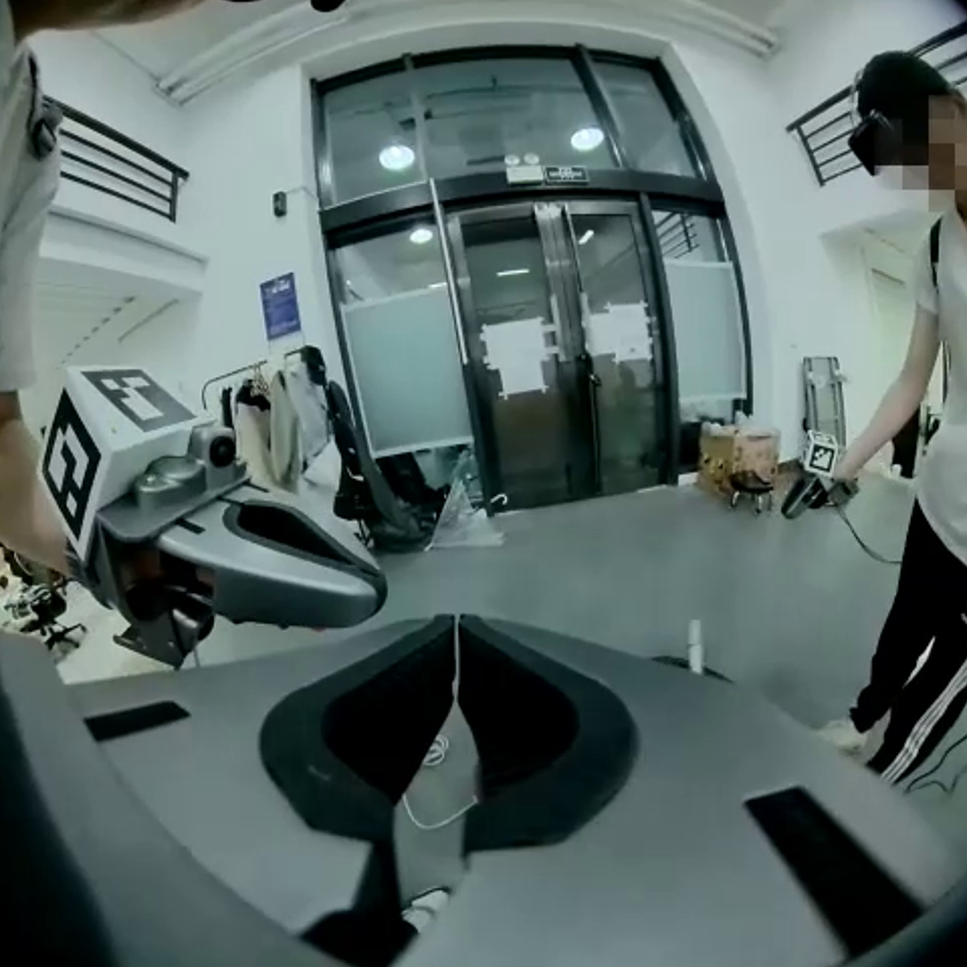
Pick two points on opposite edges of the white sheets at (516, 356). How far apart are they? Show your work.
Physical span ≈ 53.6 cm
Edges: (485, 362), (553, 351)
Apparent span = √((553 - 485)² + (362 - 351)²) = 69 px
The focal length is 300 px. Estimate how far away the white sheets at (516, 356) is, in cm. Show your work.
Depth = focal length × physical span / apparent span = 300 × 53.6 / 69 = 233.0 cm
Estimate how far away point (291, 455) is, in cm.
169.4
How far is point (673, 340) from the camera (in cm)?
204.6
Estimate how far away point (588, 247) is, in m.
1.957
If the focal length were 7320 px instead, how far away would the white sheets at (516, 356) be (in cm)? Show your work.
Depth = focal length × physical span / apparent span = 7320 × 53.6 / 69 = 5686.3 cm
